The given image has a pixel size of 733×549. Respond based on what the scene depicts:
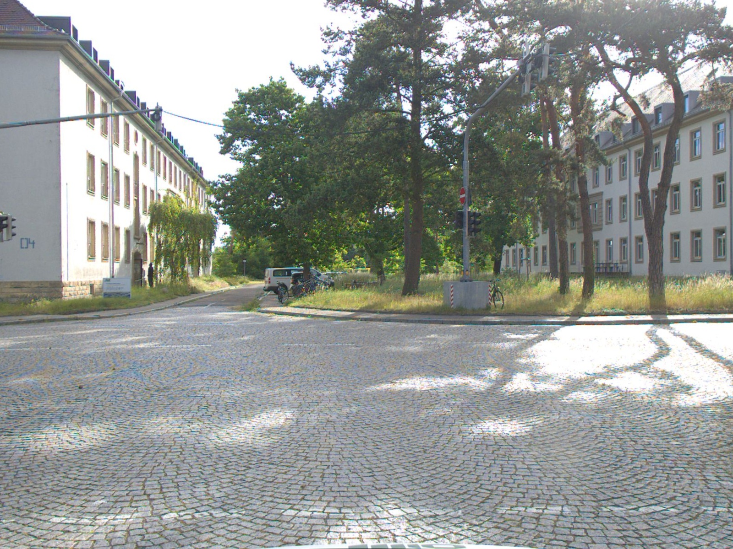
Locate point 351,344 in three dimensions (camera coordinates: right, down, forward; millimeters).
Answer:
(-320, 1418, 15780)

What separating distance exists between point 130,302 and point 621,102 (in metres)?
23.1

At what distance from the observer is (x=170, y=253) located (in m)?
54.8

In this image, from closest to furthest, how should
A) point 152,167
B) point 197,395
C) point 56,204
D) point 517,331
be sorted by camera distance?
point 197,395
point 517,331
point 56,204
point 152,167

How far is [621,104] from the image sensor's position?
23.3 m

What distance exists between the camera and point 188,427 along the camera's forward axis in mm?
7308

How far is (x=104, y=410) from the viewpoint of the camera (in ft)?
27.3

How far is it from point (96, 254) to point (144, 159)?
16.2m

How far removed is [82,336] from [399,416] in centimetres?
1218

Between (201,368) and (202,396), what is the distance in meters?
2.83

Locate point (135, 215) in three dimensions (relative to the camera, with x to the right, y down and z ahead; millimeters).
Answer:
(-16111, -3908, 51616)

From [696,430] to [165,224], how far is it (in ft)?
165

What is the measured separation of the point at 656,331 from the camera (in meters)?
18.3

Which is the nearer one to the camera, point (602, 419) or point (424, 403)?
point (602, 419)

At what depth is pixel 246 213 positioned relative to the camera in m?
45.1

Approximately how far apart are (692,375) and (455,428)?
5851 millimetres

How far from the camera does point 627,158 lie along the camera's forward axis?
64.3 metres

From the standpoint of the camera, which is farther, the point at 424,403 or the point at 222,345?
the point at 222,345

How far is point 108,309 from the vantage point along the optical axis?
32.4 metres

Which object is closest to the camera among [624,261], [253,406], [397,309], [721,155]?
[253,406]

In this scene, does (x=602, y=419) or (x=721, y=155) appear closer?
(x=602, y=419)

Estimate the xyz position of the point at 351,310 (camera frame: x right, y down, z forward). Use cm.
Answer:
(-55, 130, 2777)

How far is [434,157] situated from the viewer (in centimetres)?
2934
